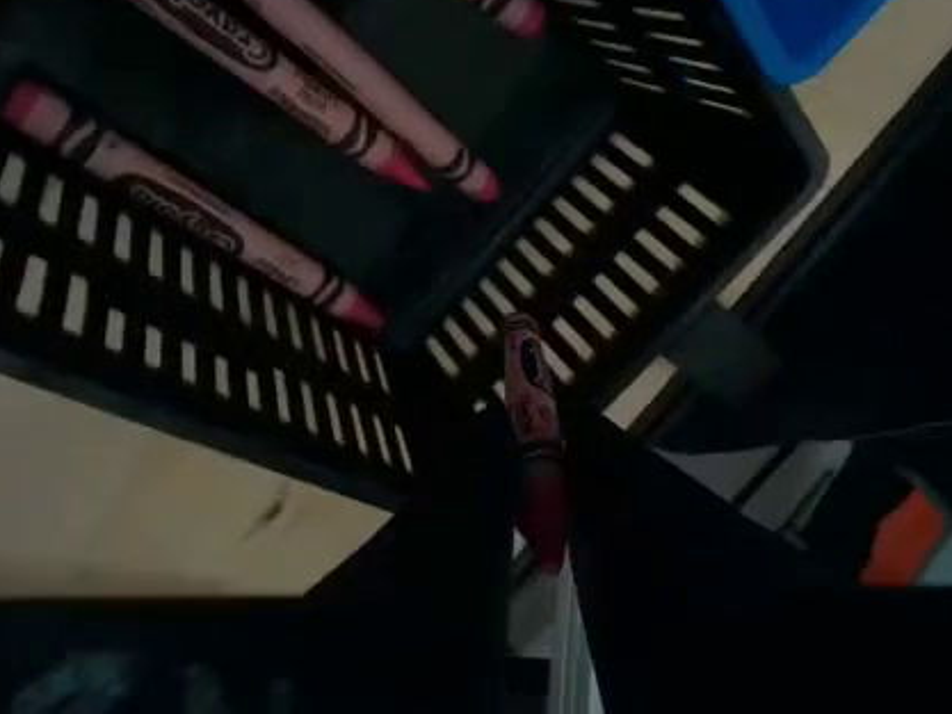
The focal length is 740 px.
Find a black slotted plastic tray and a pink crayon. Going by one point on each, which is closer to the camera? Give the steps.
Black slotted plastic tray: pixel (654, 165), depth ~ 17.3 cm
Pink crayon: pixel (39, 112), depth ~ 12.7 cm
Compare the depths: 12.7 < 17.3
Answer: pink crayon
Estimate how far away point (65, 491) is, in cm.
18.4
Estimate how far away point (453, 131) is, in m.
0.168
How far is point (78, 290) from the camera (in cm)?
11.9
